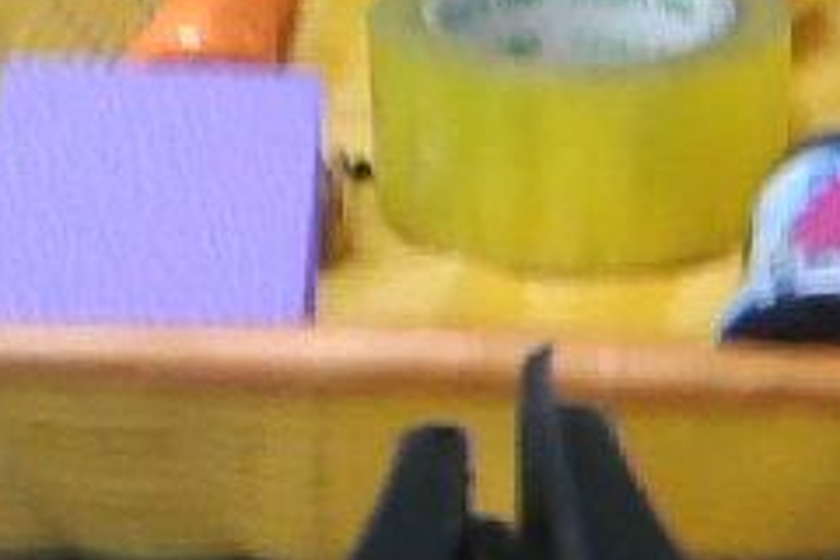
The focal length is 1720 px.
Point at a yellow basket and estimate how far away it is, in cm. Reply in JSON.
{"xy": [803, 453], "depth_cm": 27.4}
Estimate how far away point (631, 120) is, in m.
0.404
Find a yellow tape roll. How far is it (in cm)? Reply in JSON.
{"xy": [575, 110], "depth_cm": 40.3}
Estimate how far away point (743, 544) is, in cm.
30.2
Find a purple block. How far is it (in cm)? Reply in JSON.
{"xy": [131, 190], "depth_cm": 30.1}
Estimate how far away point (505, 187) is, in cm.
41.4
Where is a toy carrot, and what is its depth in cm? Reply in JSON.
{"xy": [232, 12], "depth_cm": 50.5}
